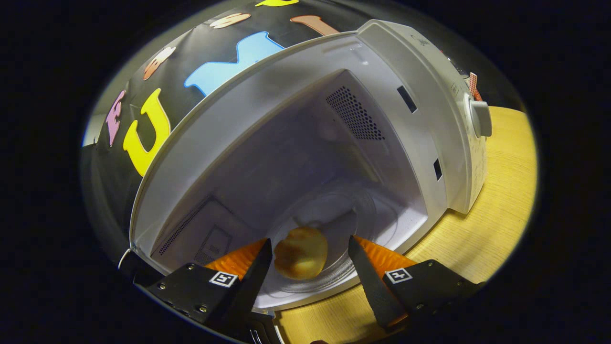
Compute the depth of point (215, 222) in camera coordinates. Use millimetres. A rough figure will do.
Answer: 260 millimetres
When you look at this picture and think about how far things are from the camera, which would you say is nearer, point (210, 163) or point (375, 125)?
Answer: point (210, 163)
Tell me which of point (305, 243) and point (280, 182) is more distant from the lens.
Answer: point (280, 182)
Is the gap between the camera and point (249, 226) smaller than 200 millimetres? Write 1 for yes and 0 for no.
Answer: 0
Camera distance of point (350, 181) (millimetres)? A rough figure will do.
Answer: 259 millimetres
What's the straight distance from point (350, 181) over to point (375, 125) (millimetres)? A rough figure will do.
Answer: 165 millimetres
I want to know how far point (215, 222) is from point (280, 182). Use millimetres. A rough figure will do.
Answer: 166 millimetres
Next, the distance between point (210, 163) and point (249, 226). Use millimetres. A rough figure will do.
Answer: 300 millimetres
